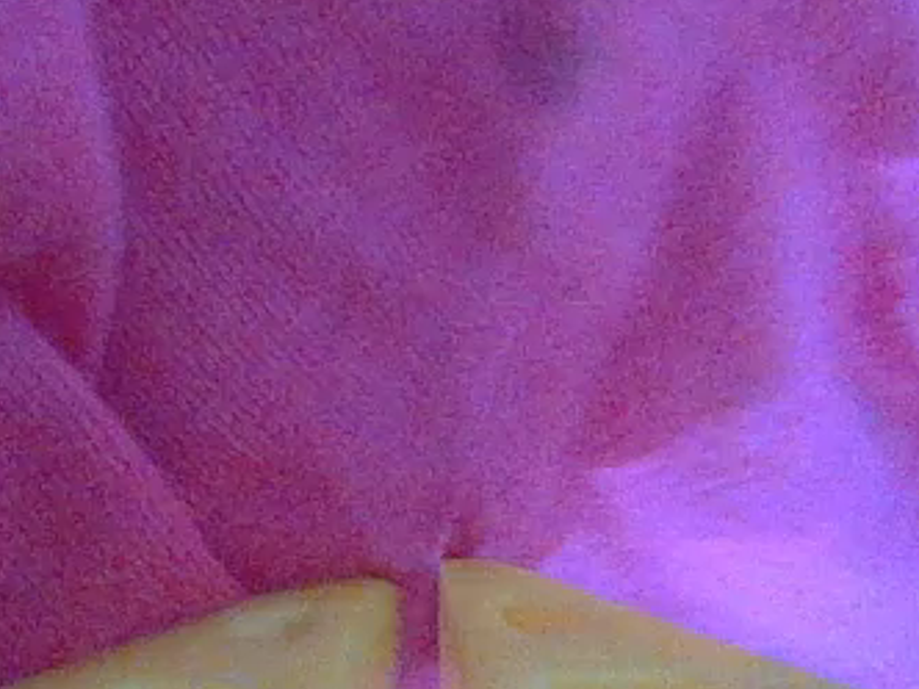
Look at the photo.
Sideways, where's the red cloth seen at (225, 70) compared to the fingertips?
0.4in left.
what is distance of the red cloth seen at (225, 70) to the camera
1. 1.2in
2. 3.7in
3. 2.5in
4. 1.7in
3.
